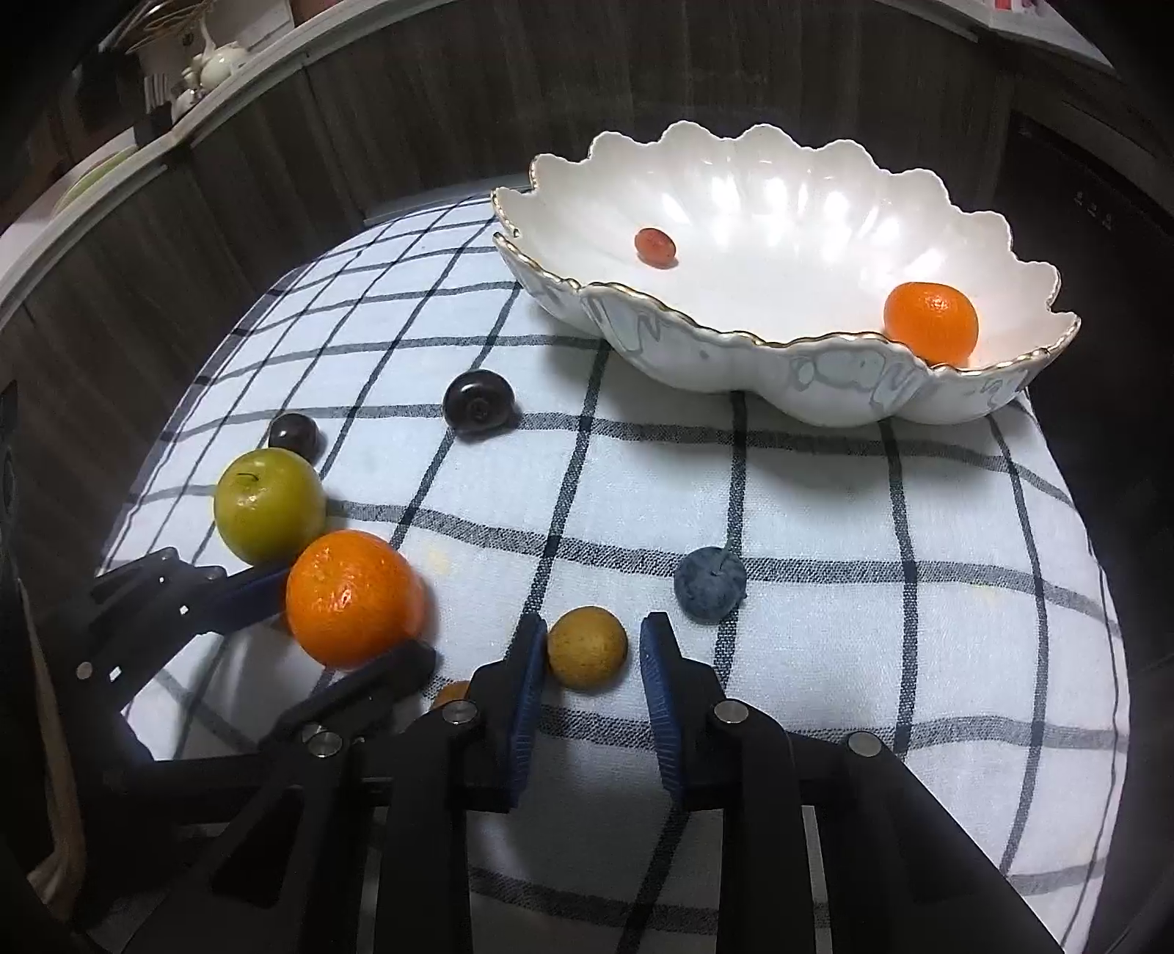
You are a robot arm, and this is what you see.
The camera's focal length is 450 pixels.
1. Keeping the checked cloth at (927, 601) where it is, which way must the small red oval fruit at (654, 246) be moved to reach it, right or left?
Right.
2. To end up at the checked cloth at (927, 601), should the small tan round fruit at (588, 641) be nudged left or right?
Right.
3. Which horizontal direction does the white scalloped bowl at (792, 240) take toward the small tan round fruit at (588, 641) in this image, right or left?
Left.
